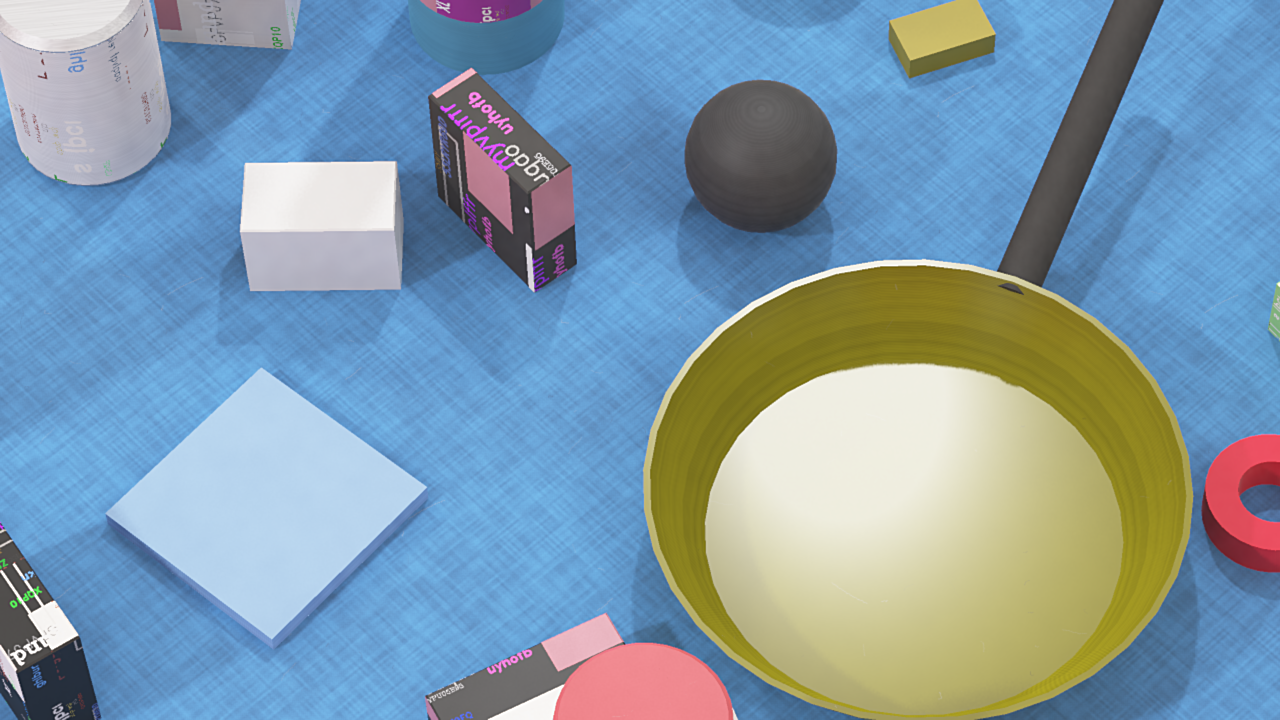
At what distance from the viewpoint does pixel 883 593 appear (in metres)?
1.768

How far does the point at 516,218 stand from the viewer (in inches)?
72.09

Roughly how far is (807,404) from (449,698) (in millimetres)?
228

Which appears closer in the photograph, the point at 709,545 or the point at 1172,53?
the point at 709,545

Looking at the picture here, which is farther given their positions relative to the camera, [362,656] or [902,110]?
[902,110]

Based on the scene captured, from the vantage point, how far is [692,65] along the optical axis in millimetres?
1941

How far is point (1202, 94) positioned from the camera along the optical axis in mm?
1926

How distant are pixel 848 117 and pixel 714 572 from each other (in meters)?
0.265

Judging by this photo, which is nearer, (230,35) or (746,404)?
(746,404)

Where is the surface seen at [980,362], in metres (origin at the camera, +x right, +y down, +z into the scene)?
(0.156, 0.001, 1.832)

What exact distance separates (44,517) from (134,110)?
202 millimetres

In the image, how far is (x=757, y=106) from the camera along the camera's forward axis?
6.025ft

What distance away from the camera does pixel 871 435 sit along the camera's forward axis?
181.5 centimetres

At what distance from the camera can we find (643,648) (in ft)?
5.206

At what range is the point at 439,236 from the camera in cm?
188.7

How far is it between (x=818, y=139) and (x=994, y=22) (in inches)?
6.17

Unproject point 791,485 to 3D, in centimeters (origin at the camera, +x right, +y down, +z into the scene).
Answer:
(6.8, 5.6, 180.1)
